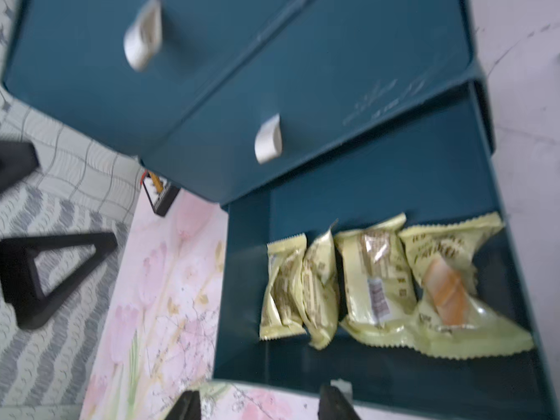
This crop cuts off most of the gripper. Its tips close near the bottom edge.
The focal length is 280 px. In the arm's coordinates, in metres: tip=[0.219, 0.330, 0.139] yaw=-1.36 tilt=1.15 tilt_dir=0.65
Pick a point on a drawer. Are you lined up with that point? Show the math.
Drawer: pixel (359, 58)
Spot straight below the gripper: (372, 407)
Error right in the picture ~ 0.057 m (as if seen from straight overhead; perspective puts the point's pixel left of the landing spot)
Error up in the picture ~ 0.128 m
Picture right, in the arm's axes = (cos(yaw), sin(yaw)) = (cos(-1.36), sin(-1.36)) = (0.209, -0.978)
Picture up, in the arm's axes = (-sin(yaw), cos(yaw)) = (0.978, 0.209)
Move = error right * picture right + error up * picture up = 0.057 * (0.209, -0.978) + 0.128 * (0.978, 0.209) = (0.137, -0.029) m
Goal = tip + move = (0.219, 0.330) + (0.137, -0.029) = (0.356, 0.301) m
Distance to move = sqrt(0.137**2 + (-0.029)**2) = 0.140 m
Lined up (within 0.02 m)? 0.140 >= 0.02, so no
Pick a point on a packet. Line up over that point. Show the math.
Packet: pixel (281, 320)
Spot straight below the gripper: (372, 407)
Error right in the picture ~ -0.066 m
Error up in the picture ~ 0.058 m
Picture right, in the arm's axes = (cos(yaw), sin(yaw)) = (cos(-1.36), sin(-1.36)) = (0.209, -0.978)
Picture up, in the arm's axes = (-sin(yaw), cos(yaw)) = (0.978, 0.209)
Move = error right * picture right + error up * picture up = -0.066 * (0.209, -0.978) + 0.058 * (0.978, 0.209) = (0.043, 0.077) m
Goal = tip + move = (0.219, 0.330) + (0.043, 0.077) = (0.262, 0.407) m
Distance to move = sqrt(0.043**2 + 0.077**2) = 0.088 m
Lined up already (within 0.02 m)? 0.088 >= 0.02, so no
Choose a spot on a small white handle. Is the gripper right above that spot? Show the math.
Small white handle: pixel (267, 138)
Spot straight below the gripper: (372, 407)
Error right in the picture ~ 0.004 m
Error up in the picture ~ 0.119 m
Picture right, in the arm's axes = (cos(yaw), sin(yaw)) = (cos(-1.36), sin(-1.36)) = (0.209, -0.978)
Picture up, in the arm's axes = (-sin(yaw), cos(yaw)) = (0.978, 0.209)
Move = error right * picture right + error up * picture up = 0.004 * (0.209, -0.978) + 0.119 * (0.978, 0.209) = (0.117, 0.021) m
Goal = tip + move = (0.219, 0.330) + (0.117, 0.021) = (0.336, 0.351) m
Distance to move = sqrt(0.117**2 + 0.021**2) = 0.119 m
Lined up (within 0.02 m)? 0.119 >= 0.02, so no
